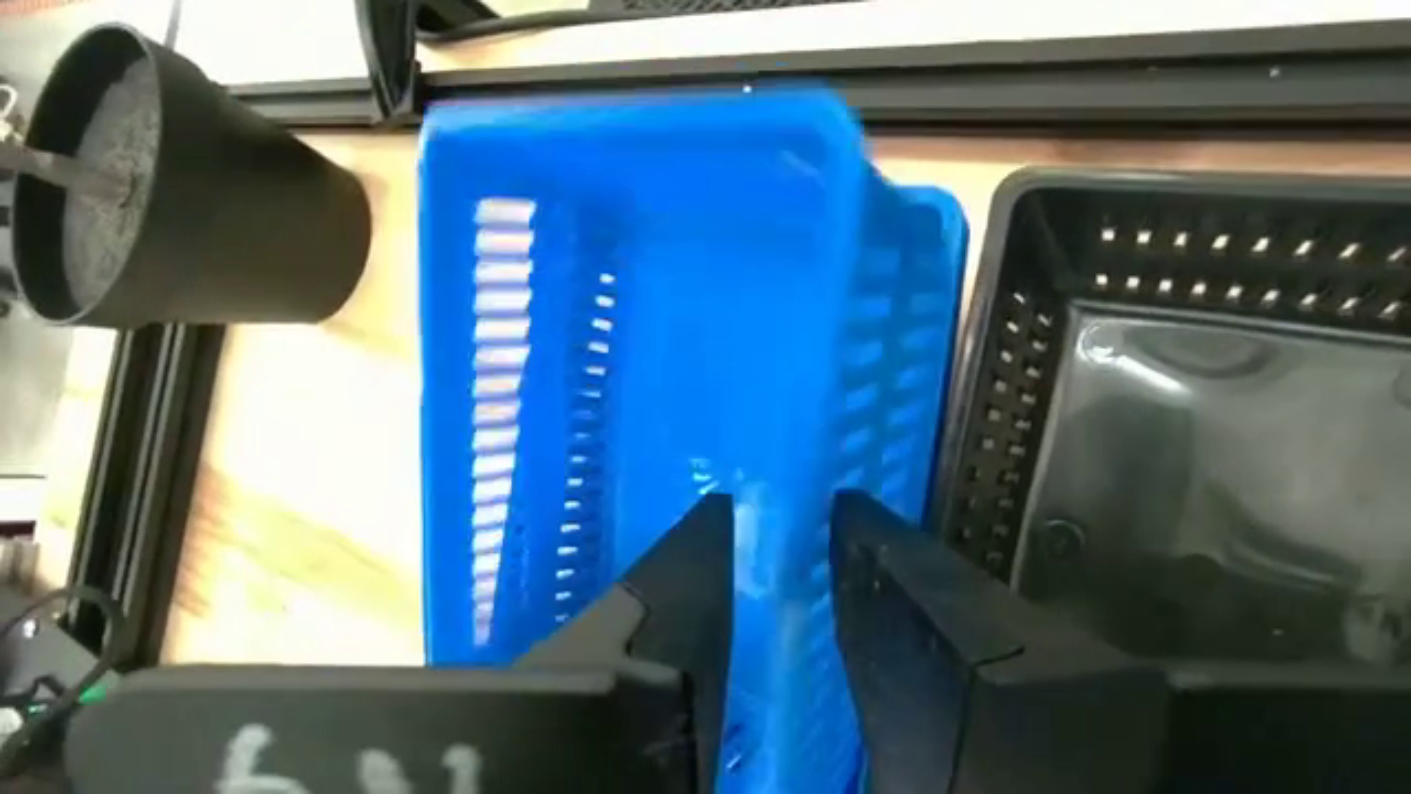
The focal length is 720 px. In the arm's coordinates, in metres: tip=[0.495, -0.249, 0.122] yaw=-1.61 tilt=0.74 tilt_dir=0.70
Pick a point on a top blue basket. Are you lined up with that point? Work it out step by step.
Top blue basket: pixel (629, 331)
Going straight down, the gripper lands at: (965, 518)
Gap right in the image ≈ -0.072 m
Gap up in the image ≈ 0.051 m
Image right, in the arm's axes = (cos(yaw), sin(yaw)) = (cos(-1.61), sin(-1.61)) = (-0.039, -0.999)
Image up, in the arm's axes = (-sin(yaw), cos(yaw)) = (0.999, -0.039)
Move = gap right * image right + gap up * image up = -0.072 * (-0.039, -0.999) + 0.051 * (0.999, -0.039) = (0.054, 0.070) m
Target = tip + move = (0.495, -0.249) + (0.054, 0.070) = (0.549, -0.179) m
Length of the move = sqrt(0.054^2 + 0.070^2) = 0.088 m
Lined up (within 0.02 m)? 0.088 >= 0.02, so no
